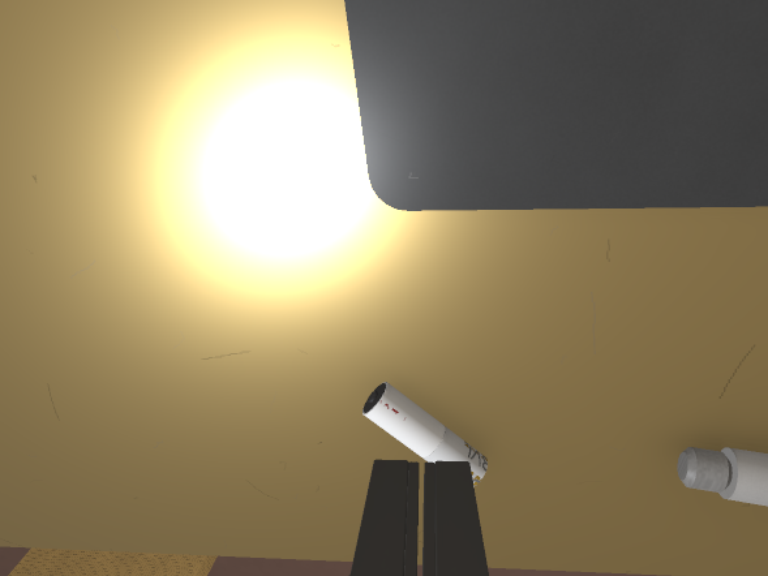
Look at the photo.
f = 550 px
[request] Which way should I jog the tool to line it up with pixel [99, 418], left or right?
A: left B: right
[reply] A: left
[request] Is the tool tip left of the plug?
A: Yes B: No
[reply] A: Yes
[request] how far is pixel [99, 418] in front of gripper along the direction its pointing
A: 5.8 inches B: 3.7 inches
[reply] B: 3.7 inches
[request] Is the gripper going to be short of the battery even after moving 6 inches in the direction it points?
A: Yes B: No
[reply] B: No
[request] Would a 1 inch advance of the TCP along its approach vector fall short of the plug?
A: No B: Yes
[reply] B: Yes
